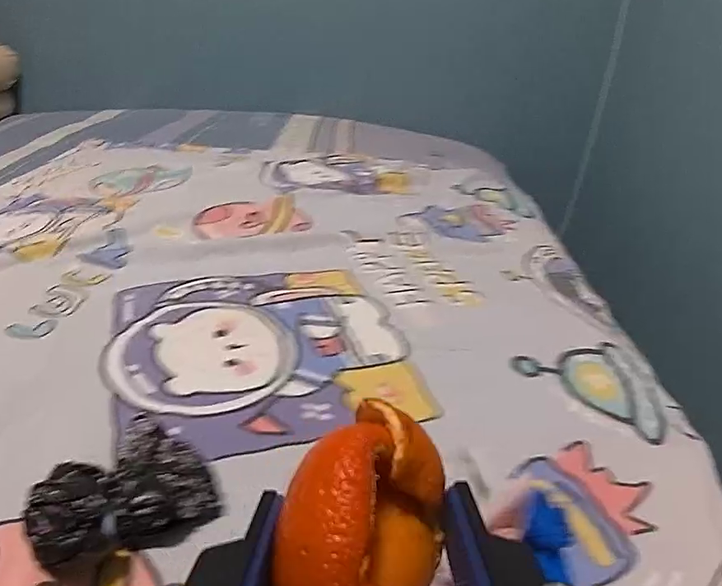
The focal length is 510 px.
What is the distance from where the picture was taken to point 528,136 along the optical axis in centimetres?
156.6

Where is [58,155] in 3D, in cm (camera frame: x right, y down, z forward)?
(-66.8, -33.6, 96.1)

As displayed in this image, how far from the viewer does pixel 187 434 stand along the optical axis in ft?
1.071

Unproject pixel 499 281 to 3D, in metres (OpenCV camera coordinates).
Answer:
(0.170, -0.017, 0.612)

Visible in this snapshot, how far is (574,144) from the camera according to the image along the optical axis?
156.3 centimetres

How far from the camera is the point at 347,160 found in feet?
3.286

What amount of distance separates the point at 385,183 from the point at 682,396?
733 millimetres

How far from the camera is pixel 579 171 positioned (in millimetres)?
1601

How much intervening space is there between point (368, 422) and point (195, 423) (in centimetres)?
25.8

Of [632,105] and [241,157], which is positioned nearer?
[241,157]

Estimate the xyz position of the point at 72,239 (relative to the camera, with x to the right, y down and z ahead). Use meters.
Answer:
(-0.364, -0.082, 0.570)

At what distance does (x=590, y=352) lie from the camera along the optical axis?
501 millimetres

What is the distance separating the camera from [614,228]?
132.0 cm

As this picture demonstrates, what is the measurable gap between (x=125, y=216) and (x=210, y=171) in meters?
0.243

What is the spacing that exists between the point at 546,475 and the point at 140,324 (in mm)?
370

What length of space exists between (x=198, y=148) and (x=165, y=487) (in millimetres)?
902

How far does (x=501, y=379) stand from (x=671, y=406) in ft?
0.690

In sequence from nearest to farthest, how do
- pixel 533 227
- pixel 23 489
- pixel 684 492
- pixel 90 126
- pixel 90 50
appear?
pixel 23 489
pixel 684 492
pixel 533 227
pixel 90 126
pixel 90 50

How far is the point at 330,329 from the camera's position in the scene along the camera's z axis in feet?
1.527

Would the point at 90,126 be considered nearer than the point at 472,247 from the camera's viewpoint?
No

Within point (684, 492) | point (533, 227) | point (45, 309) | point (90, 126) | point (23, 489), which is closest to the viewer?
point (23, 489)

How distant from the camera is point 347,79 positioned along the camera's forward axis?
5.006 feet

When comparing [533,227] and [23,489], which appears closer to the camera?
[23,489]
